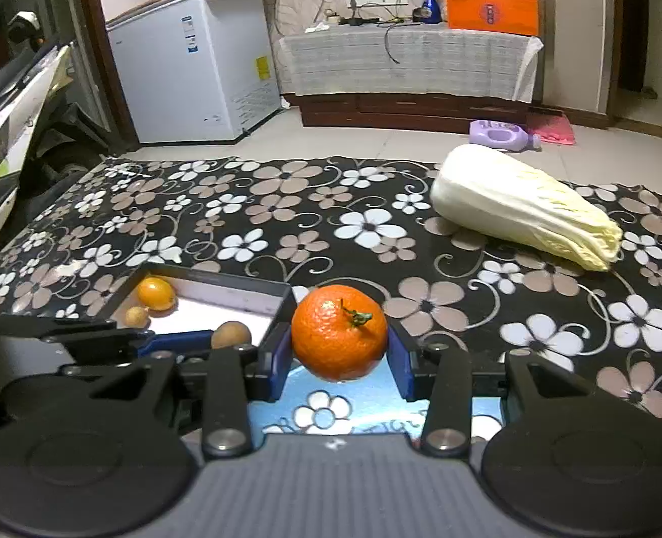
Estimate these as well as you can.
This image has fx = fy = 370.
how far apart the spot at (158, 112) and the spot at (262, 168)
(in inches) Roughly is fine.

71 inches.

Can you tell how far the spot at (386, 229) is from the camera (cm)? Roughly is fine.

41 centimeters.

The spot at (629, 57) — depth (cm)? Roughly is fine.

190 centimeters.

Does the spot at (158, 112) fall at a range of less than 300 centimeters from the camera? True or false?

True.

